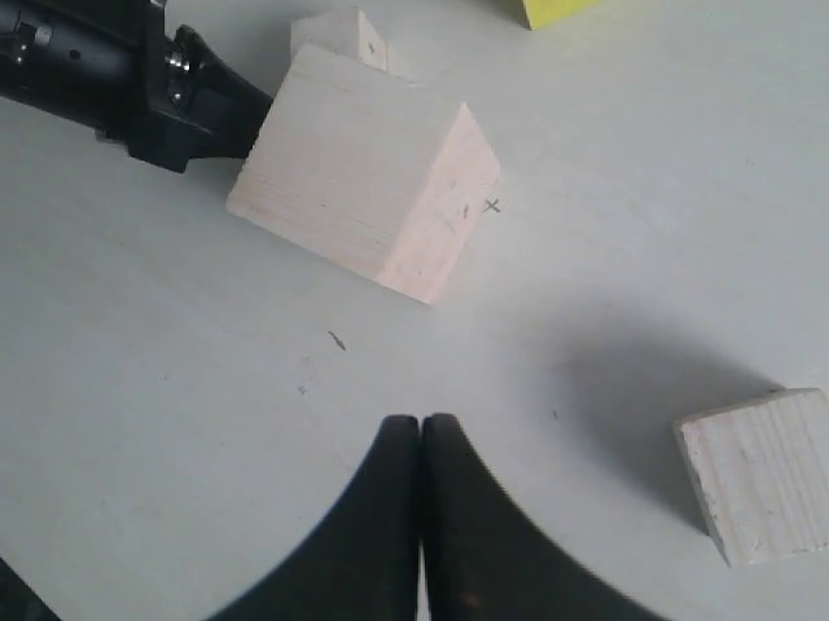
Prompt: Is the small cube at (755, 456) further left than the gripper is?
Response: no

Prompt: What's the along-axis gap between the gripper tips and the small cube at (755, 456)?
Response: 8.7cm

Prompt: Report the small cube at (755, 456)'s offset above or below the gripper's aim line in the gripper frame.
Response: down: 6.0cm

